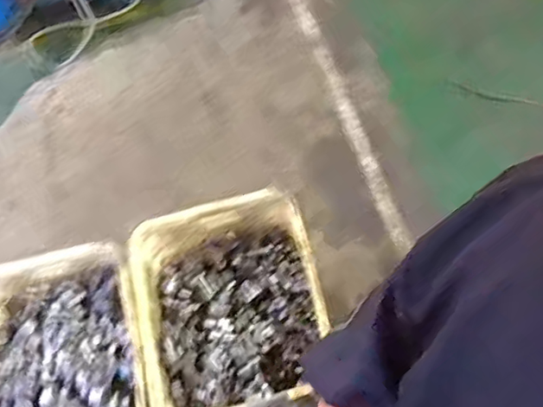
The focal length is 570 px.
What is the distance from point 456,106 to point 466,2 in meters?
0.352

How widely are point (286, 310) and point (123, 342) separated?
325 millimetres

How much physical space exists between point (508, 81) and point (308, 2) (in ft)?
2.233

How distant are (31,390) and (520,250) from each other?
3.514 ft

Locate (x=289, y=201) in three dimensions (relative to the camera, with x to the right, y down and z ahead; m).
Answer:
(0.036, -0.003, 1.157)

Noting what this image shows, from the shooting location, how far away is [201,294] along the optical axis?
1.203 metres

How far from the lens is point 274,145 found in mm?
1726

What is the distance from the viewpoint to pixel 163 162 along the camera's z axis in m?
1.888

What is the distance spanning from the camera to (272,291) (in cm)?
119.2

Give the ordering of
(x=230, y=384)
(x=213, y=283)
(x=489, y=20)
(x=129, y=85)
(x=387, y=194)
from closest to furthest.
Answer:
(x=230, y=384)
(x=213, y=283)
(x=387, y=194)
(x=489, y=20)
(x=129, y=85)

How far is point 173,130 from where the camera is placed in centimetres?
190.1

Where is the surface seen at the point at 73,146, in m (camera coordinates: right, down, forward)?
(-0.591, -0.170, 1.751)

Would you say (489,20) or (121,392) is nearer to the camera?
(121,392)

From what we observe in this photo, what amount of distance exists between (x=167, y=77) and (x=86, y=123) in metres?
0.296

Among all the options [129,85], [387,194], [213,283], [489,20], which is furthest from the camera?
[129,85]

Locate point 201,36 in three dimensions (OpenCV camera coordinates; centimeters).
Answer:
(-22.5, -53.6, 187.0)

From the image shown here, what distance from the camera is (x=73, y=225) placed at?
1689 millimetres

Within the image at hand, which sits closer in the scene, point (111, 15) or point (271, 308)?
point (271, 308)

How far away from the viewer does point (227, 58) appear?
1.881 meters

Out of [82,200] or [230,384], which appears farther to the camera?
[82,200]

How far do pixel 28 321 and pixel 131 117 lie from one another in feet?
2.774

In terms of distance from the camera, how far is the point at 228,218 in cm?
127.5

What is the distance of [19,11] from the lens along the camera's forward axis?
1.811 metres
